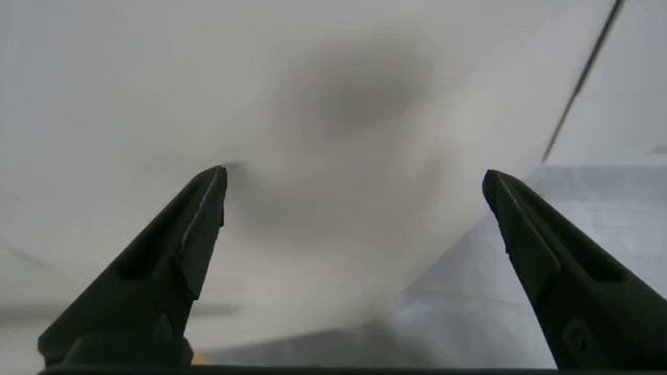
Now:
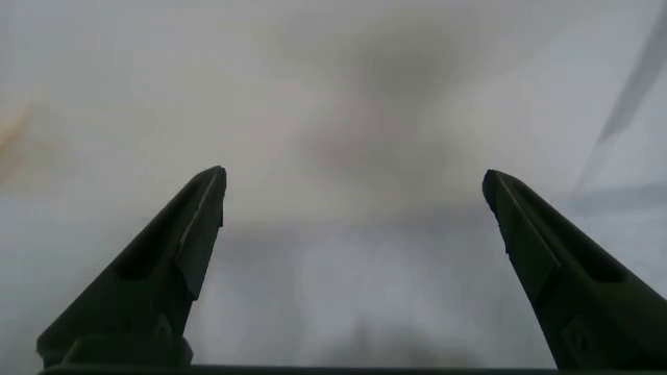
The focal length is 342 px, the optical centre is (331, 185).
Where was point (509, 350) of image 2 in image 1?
[461, 290]
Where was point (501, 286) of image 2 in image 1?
[466, 238]
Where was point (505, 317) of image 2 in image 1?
[464, 263]
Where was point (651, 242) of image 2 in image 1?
[590, 216]
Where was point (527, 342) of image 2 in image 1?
[477, 284]
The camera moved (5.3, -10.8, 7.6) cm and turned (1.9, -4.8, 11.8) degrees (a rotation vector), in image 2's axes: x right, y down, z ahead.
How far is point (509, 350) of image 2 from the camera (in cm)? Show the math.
In image 1: (461, 290)
Lens distortion: small
Corrected for the turn = (461, 290) rotated by (-1.9, 4.8, -11.8) degrees = (517, 273)
Disparity in y = 273 - 350 = -77 px
Pixels from centre = 273 - 185 = 88 px
Depth = (focal length * move down - pixels from centre * move ahead) / disparity = (342 * (-10.8) - 88 * 7.6) / (-77) = (-3693.6 - 668.8) / (-77) = -4362.4 / (-77) = 56.7 cm
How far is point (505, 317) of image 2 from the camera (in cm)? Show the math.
In image 1: (464, 263)
Lens distortion: small
Corrected for the turn = (464, 263) rotated by (-1.9, 4.8, -11.8) degrees = (514, 245)
Disparity in y = 245 - 317 = -72 px
Pixels from centre = 245 - 185 = 60 px
Depth = (focal length * move down - pixels from centre * move ahead) / disparity = (342 * (-10.8) - 60 * 7.6) / (-72) = (-3693.6 - 456) / (-72) = -4149.6 / (-72) = 57.6 cm
